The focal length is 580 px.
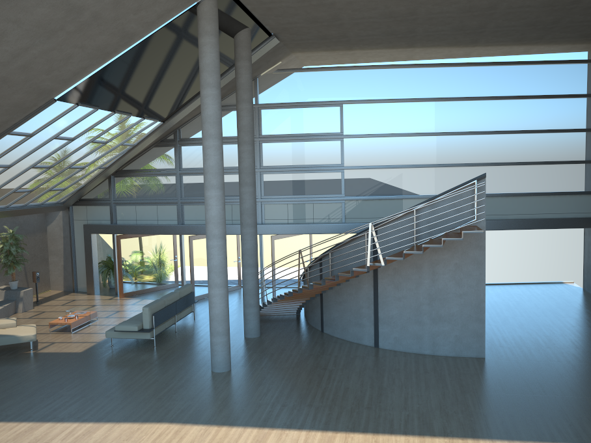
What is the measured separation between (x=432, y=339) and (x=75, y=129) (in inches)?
355

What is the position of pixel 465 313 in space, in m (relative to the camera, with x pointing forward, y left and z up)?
(11.31, -3.34, -1.82)

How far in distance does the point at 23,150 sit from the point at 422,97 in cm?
1041

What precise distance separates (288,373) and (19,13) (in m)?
7.31

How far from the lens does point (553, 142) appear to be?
53.7ft

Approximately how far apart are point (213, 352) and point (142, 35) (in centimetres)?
599

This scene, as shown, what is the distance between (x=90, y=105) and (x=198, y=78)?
2936 millimetres

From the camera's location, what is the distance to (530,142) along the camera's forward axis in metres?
16.4

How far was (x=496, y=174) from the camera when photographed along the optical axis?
1649 centimetres

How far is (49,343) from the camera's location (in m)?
13.3

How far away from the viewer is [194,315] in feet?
49.6

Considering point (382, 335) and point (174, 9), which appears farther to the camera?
point (382, 335)

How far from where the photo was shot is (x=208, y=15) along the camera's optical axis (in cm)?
1042

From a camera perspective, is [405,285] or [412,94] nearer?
[405,285]

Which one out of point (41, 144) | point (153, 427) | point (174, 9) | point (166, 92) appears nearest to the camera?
point (153, 427)

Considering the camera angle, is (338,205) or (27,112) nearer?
(27,112)

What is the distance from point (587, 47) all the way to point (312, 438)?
46.2 ft

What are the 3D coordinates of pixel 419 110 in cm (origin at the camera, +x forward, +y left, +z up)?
(1635, -352, 314)

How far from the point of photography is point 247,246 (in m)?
13.0

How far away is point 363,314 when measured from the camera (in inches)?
486

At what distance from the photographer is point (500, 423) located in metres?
8.36

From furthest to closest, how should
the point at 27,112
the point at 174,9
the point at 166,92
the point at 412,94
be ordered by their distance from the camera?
the point at 412,94 → the point at 166,92 → the point at 27,112 → the point at 174,9

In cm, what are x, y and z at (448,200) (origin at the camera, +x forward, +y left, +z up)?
(1122, -299, 42)
